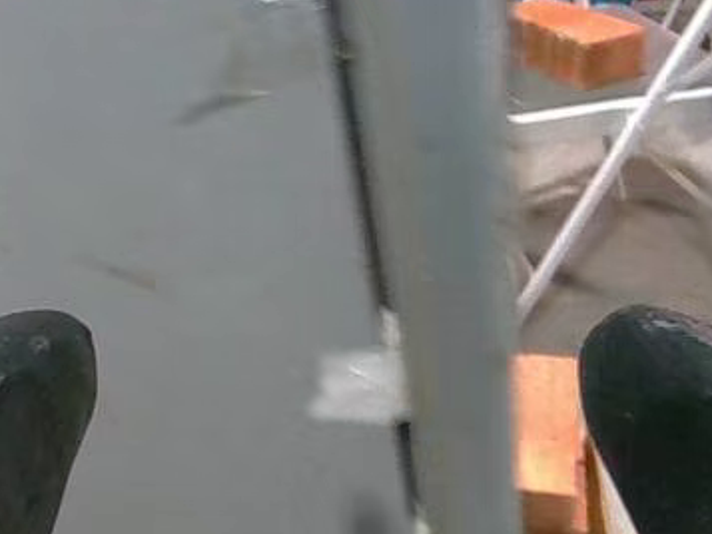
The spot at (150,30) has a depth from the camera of 22.0 cm.
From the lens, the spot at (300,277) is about 26.4 cm away.
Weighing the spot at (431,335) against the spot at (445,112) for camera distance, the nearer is the spot at (445,112).
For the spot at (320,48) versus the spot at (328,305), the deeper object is the spot at (328,305).
